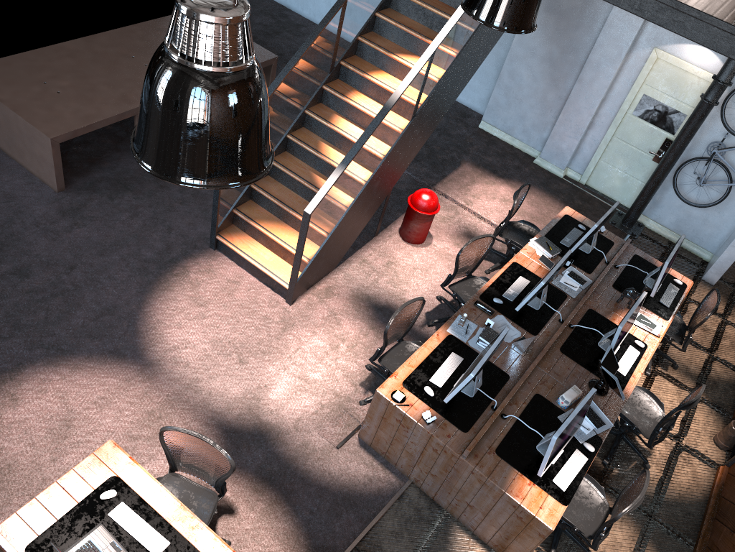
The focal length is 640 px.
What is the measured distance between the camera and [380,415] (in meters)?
5.49

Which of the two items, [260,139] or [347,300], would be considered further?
[347,300]

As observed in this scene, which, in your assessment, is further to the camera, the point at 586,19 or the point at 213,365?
the point at 586,19

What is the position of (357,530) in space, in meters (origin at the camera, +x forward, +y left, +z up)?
(5.23, 0.08, -2.09)

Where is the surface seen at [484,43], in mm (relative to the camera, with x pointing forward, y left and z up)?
(7270, -1332, 2652)

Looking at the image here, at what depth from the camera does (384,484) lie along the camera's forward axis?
558cm

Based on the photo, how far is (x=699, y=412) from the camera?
7085 mm

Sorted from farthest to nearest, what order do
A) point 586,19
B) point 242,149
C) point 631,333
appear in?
point 586,19 > point 631,333 > point 242,149

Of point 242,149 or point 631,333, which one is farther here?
point 631,333

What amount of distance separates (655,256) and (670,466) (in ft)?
11.7

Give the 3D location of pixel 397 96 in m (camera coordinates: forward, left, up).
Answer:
(6.12, -0.29, 1.72)

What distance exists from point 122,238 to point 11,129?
71.0 inches

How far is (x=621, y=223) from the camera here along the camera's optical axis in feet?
31.0

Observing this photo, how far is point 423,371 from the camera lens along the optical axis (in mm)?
5618

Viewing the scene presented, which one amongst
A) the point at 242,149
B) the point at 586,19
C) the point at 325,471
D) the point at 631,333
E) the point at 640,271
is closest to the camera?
the point at 242,149

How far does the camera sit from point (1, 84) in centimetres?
719

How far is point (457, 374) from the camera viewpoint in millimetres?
5689

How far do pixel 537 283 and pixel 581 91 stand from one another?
12.6 feet

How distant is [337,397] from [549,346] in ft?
6.83

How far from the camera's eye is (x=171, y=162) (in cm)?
184

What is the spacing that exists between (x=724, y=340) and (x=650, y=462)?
2.59 metres

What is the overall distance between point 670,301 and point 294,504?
185 inches

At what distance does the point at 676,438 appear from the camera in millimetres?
6748
